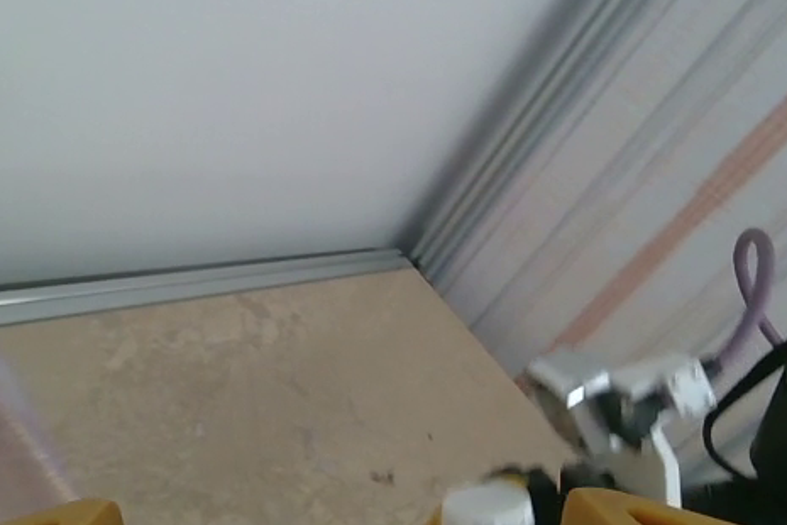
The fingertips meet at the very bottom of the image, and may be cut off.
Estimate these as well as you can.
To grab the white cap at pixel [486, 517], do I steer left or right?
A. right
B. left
A
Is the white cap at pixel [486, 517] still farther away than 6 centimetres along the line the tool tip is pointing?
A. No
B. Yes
B
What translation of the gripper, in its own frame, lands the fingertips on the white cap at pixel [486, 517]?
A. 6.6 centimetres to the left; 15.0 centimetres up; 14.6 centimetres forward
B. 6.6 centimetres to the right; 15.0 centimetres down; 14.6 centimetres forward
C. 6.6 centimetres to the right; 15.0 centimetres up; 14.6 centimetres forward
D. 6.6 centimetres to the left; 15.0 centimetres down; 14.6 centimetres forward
B
